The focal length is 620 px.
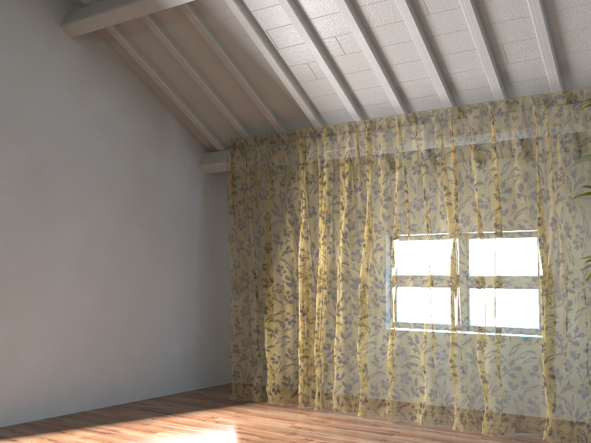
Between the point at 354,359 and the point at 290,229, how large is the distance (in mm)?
3750

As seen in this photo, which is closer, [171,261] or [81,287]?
[81,287]

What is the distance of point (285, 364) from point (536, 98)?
853 centimetres

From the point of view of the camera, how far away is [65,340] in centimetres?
519

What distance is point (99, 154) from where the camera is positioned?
220 inches

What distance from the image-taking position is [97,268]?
5506mm

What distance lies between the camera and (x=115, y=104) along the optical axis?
18.9 feet

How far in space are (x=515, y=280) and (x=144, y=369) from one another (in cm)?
839

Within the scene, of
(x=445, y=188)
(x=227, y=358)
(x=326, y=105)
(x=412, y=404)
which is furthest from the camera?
(x=445, y=188)

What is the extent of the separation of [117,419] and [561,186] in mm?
9079

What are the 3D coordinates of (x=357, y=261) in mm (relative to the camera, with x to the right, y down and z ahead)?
(1473, 959, 14637)

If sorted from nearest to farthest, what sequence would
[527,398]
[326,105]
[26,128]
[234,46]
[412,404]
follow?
[26,128], [234,46], [326,105], [527,398], [412,404]

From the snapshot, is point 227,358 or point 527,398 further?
point 527,398

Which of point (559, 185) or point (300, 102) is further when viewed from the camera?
point (559, 185)

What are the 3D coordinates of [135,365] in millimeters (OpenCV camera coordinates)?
(-1502, 1352, 5819)

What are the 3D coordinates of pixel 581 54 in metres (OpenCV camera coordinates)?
(2.07, -1.21, 4.44)

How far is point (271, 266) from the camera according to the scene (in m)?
24.9

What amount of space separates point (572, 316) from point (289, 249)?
733cm

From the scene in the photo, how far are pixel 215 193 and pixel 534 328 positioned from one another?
7.34 m

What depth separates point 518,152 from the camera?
12.1 meters

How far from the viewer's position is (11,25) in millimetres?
4914

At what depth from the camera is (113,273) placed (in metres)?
5.65

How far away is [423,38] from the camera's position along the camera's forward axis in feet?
15.2
